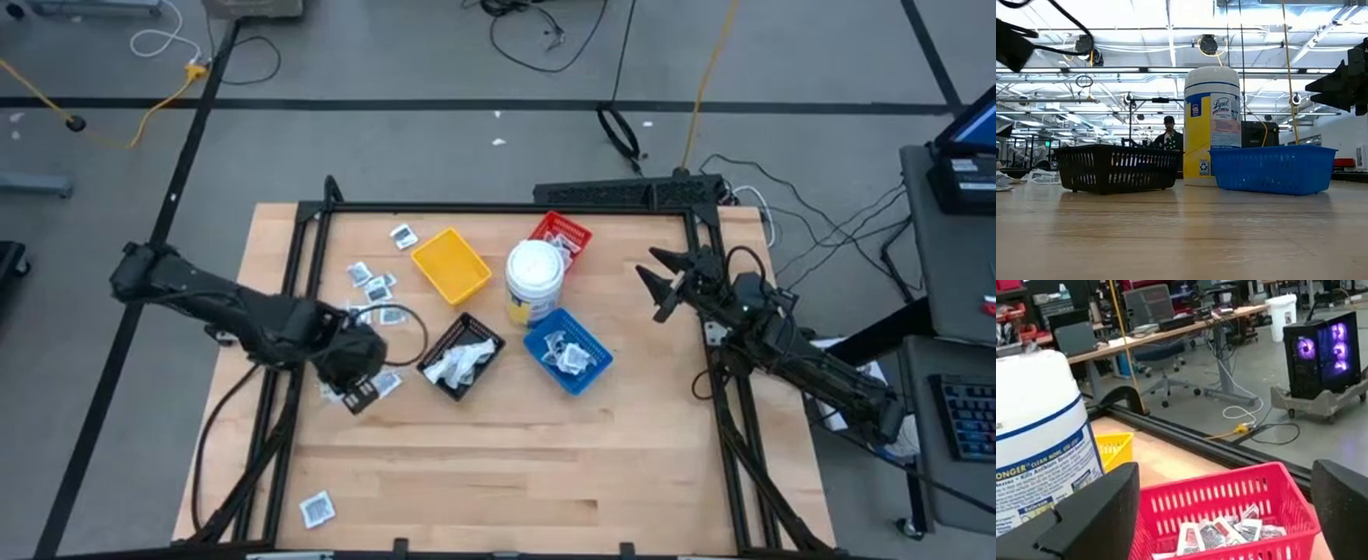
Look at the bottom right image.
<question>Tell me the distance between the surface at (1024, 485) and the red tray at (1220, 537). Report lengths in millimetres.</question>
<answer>194 millimeters.</answer>
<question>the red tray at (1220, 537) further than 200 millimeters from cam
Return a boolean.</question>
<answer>True</answer>
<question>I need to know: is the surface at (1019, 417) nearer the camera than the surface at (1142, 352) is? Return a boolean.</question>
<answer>True</answer>
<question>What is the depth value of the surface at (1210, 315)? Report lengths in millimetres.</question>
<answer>2542 millimeters.</answer>
